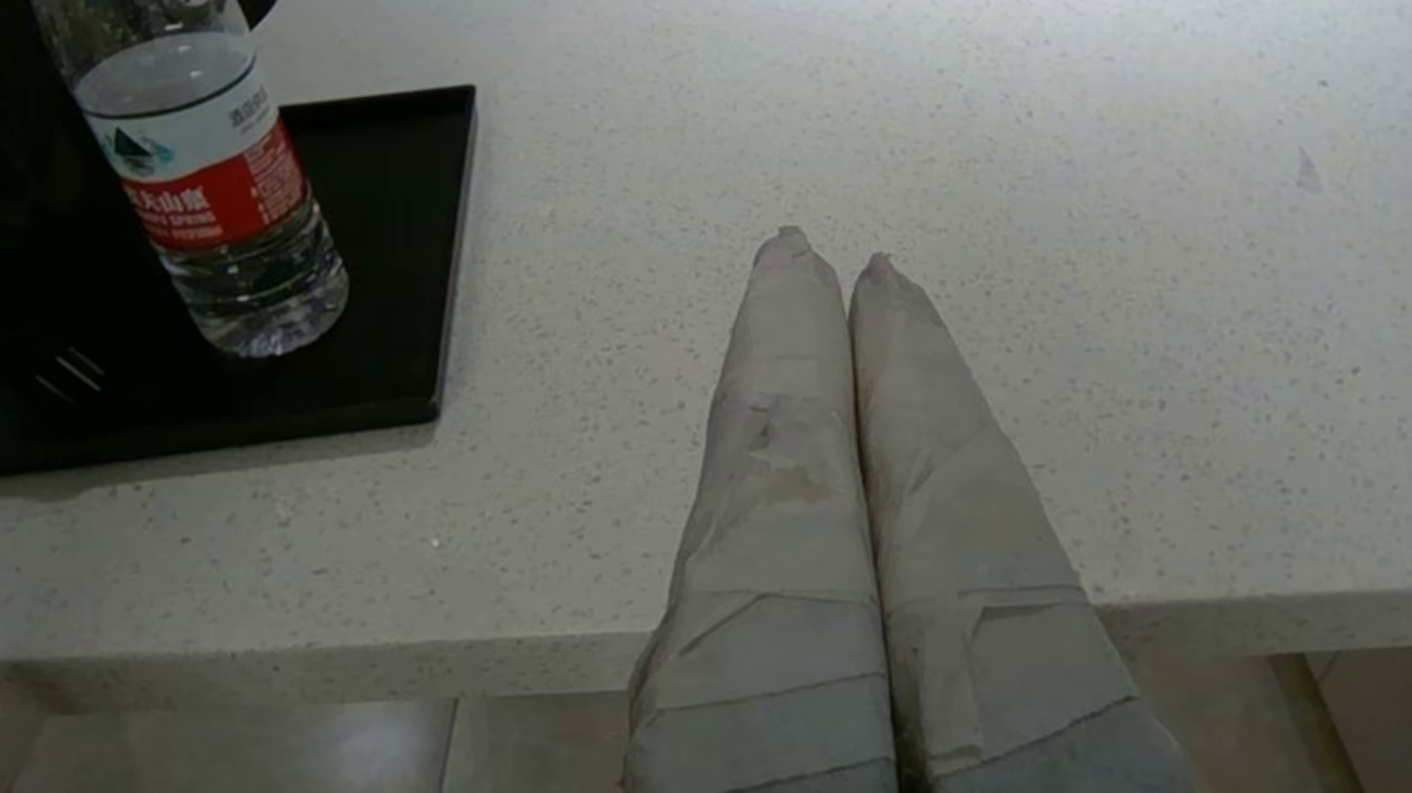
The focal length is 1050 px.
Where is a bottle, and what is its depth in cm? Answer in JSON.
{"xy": [140, 15], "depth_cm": 35.5}
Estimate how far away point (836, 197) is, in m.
0.514
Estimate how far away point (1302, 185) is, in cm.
50.4
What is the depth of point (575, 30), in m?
0.652
